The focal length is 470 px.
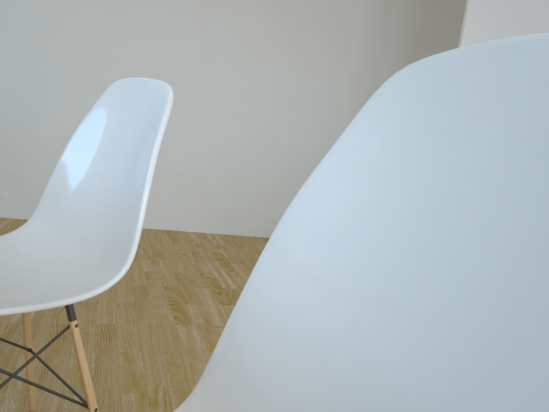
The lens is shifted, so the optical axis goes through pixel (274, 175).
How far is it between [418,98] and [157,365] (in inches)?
58.2

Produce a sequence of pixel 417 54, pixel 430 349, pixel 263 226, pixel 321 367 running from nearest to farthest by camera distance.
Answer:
1. pixel 430 349
2. pixel 321 367
3. pixel 263 226
4. pixel 417 54

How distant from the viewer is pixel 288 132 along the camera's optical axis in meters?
3.78

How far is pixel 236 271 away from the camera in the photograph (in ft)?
9.12

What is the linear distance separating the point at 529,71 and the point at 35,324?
1880 millimetres

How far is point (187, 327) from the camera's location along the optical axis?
192 cm

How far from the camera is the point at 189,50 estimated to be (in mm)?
3444

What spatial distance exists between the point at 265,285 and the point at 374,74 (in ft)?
12.2

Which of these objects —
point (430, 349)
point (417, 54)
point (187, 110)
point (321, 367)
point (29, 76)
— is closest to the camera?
point (430, 349)

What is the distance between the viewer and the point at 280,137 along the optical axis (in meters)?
3.76

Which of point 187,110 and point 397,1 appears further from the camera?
point 397,1

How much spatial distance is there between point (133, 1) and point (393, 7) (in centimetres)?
208

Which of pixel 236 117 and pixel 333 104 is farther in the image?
pixel 333 104

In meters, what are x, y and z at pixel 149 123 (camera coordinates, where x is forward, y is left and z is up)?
(1.04, 0.27, 0.11)

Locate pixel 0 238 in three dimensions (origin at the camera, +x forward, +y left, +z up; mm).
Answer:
(1114, 642, -148)

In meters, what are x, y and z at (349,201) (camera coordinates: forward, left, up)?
(0.42, -0.07, -0.02)

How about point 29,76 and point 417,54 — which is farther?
point 417,54

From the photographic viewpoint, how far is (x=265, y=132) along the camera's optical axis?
146 inches

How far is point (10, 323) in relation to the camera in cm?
172

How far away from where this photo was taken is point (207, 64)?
11.5ft

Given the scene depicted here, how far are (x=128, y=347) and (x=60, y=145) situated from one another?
2.01 meters

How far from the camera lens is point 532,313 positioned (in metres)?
0.23

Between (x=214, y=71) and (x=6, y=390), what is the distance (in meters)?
2.61
